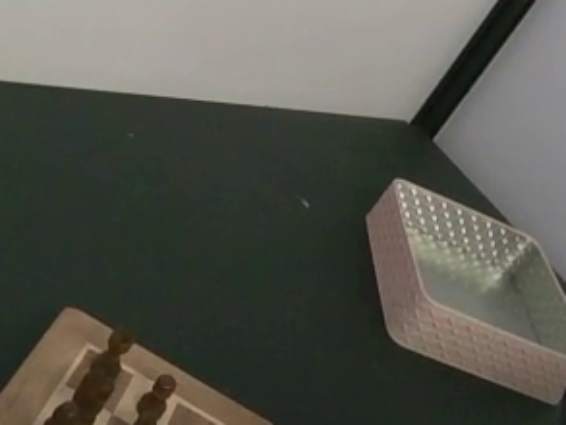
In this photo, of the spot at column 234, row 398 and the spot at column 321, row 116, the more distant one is the spot at column 321, row 116.
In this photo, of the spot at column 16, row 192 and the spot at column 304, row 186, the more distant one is the spot at column 304, row 186.
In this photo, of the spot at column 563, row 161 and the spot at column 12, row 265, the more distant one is the spot at column 563, row 161.
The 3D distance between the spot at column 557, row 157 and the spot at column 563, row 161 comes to 9 millimetres.
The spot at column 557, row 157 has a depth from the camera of 925 millimetres.
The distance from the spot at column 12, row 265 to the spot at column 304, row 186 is 328 millimetres.
